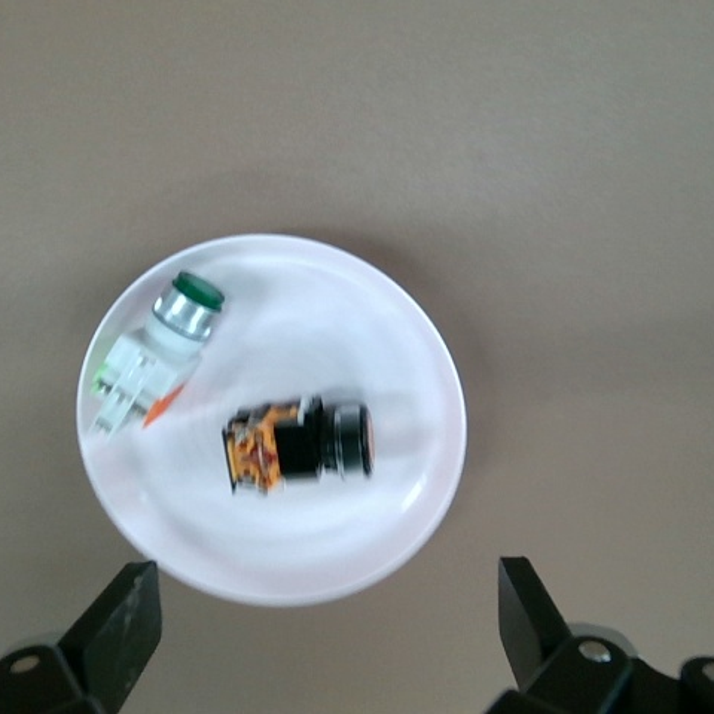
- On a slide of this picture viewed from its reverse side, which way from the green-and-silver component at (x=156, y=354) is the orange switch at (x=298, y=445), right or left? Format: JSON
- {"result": "left"}
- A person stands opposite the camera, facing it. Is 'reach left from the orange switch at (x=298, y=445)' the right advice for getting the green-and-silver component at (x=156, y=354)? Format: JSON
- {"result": "no"}
